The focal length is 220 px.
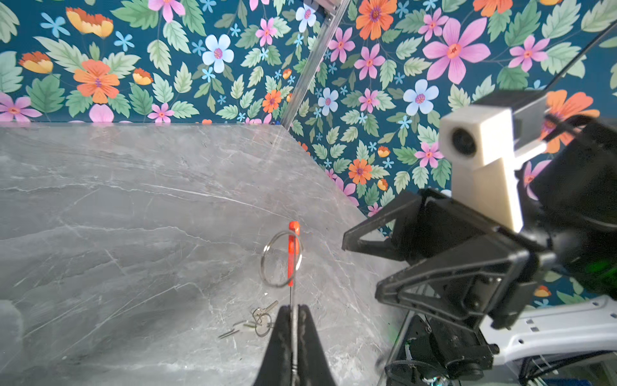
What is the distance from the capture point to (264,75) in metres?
0.708

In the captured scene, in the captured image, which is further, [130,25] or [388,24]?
[388,24]

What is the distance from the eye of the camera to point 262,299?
38.2cm

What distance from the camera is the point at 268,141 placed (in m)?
0.739

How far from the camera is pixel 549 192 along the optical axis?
17.1cm

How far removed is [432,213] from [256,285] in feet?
1.031

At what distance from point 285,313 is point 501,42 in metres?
0.718

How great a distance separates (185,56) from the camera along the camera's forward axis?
52.0 cm

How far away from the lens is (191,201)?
1.465 feet

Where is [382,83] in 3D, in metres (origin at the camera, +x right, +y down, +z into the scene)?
(0.268, -0.322, 0.662)

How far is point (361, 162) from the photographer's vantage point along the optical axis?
762 millimetres

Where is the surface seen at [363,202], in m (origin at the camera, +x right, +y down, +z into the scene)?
(0.248, 0.025, 0.786)

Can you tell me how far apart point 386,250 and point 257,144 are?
574 millimetres

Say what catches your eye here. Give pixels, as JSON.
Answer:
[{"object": "hoop", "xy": [293, 254]}]

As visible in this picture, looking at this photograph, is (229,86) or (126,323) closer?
(126,323)

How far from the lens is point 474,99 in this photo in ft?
1.763

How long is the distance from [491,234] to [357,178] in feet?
2.135
